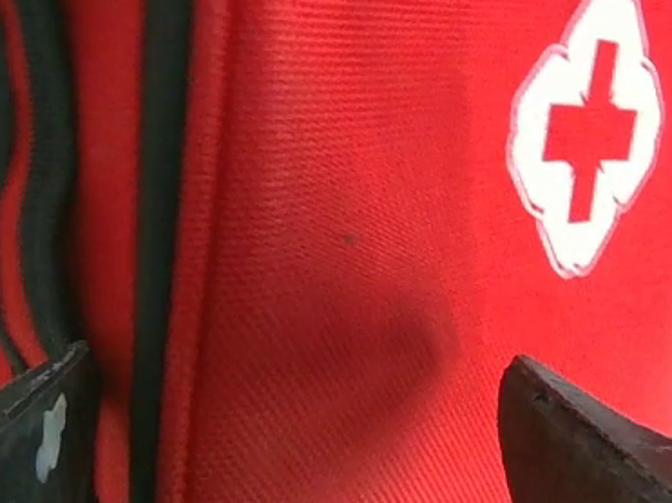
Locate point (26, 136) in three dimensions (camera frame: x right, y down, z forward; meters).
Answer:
(-0.061, -0.022, 0.151)

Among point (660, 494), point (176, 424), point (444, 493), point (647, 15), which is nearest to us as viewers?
point (660, 494)

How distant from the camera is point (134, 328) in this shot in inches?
4.97

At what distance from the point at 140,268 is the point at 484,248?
0.07m

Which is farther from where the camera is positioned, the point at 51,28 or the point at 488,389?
the point at 488,389

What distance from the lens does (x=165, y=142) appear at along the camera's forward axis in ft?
0.40

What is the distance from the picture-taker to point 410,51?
142mm

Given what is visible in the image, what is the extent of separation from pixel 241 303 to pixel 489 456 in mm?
79

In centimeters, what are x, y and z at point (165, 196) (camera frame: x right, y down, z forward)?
(-2.7, -0.9, 12.2)

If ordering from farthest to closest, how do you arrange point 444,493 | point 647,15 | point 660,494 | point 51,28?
point 647,15 → point 444,493 → point 51,28 → point 660,494

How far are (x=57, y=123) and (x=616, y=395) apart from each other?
0.16 m

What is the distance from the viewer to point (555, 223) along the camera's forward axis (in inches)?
7.16

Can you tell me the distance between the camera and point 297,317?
134 millimetres

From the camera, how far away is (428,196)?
150 millimetres

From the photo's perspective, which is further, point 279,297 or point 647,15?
point 647,15

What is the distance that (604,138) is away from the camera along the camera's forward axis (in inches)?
7.48

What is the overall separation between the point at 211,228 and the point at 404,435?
6.2 cm

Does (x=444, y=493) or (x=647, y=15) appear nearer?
(x=444, y=493)

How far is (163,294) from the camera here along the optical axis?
12.4 centimetres

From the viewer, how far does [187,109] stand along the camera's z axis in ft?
0.40

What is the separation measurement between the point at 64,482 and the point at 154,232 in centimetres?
4.4

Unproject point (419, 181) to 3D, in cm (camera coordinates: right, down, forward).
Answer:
(1.5, -1.3, 14.8)

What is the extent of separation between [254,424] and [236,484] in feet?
0.04
